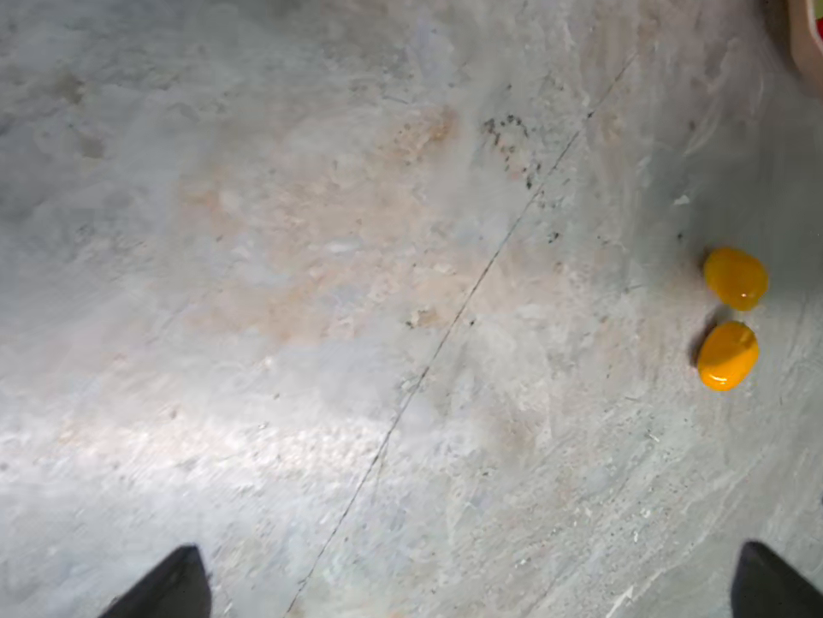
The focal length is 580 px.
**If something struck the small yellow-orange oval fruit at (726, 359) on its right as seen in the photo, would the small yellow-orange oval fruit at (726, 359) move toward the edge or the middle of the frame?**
the middle

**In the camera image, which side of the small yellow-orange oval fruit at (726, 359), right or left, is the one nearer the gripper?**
left

